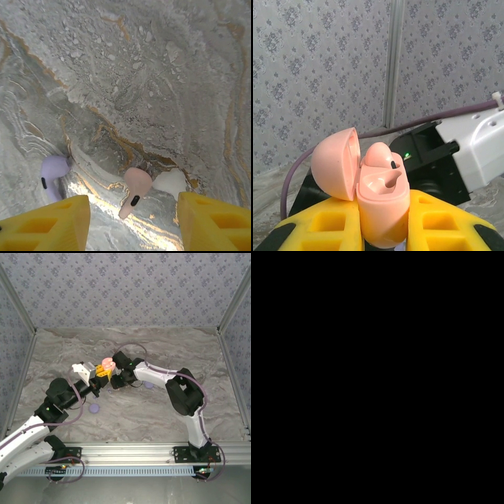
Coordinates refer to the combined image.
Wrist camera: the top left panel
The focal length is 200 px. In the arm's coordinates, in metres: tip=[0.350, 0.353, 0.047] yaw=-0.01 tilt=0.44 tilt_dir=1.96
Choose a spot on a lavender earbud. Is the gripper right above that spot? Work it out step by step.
Lavender earbud: at (53, 172)
Going straight down, the gripper lands at: (140, 188)
Gap right in the picture: about -0.051 m
Gap up in the picture: about 0.007 m
Picture right, in the arm's axes = (cos(yaw), sin(yaw)) = (cos(-0.01), sin(-0.01)) = (1.000, -0.010)
Picture up, in the arm's axes = (-sin(yaw), cos(yaw)) = (0.010, 1.000)
Move = gap right * picture right + gap up * picture up = -0.051 * (1.000, -0.010) + 0.007 * (0.010, 1.000) = (-0.051, 0.008) m
Goal = tip + move = (0.350, 0.353) + (-0.051, 0.008) = (0.299, 0.361) m
Length of the move = sqrt((-0.051)^2 + 0.008^2) = 0.052 m
Lined up (within 0.02 m)? 0.052 >= 0.02, so no
